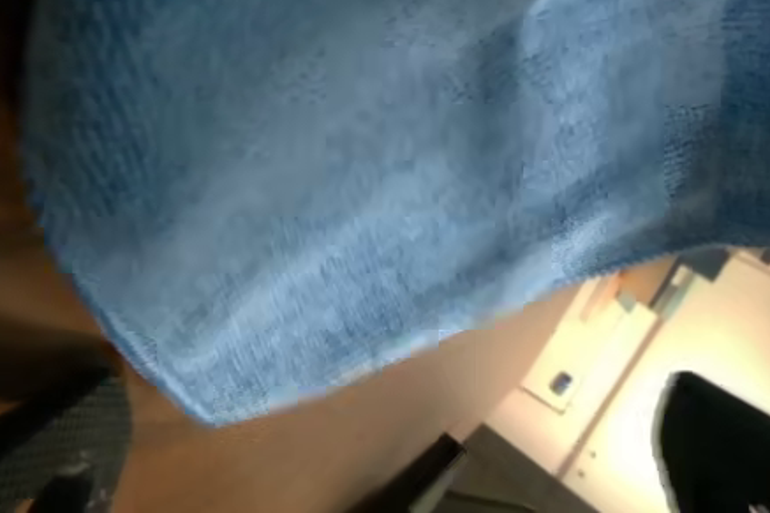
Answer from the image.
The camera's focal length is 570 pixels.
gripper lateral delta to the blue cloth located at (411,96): 0.5 centimeters to the right.
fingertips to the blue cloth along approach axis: 2.3 centimeters.
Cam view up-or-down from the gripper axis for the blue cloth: Up.
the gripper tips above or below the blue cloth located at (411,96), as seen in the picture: Below.
